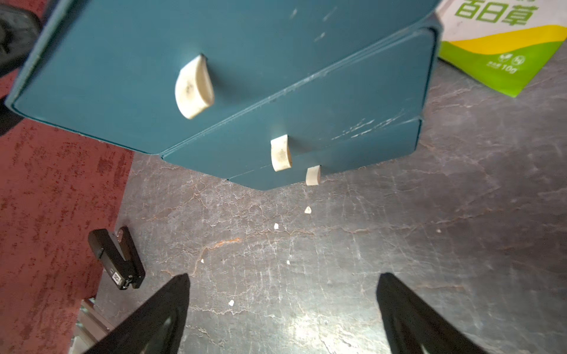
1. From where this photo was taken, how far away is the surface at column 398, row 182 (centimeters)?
That's 20.1cm.
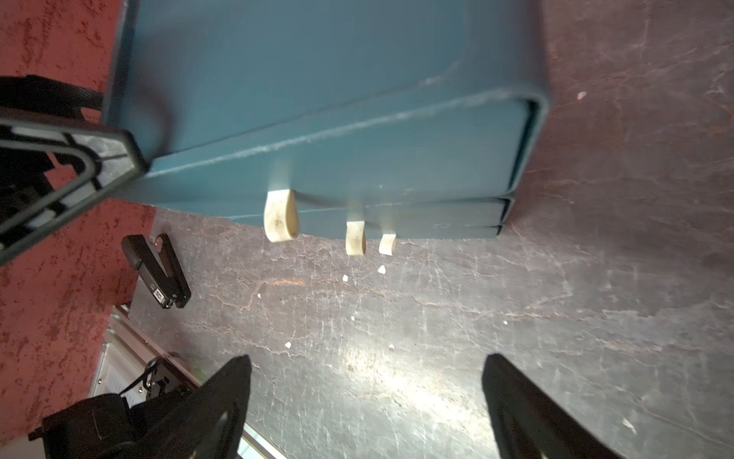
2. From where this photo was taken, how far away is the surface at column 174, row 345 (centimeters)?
That's 44.4cm.
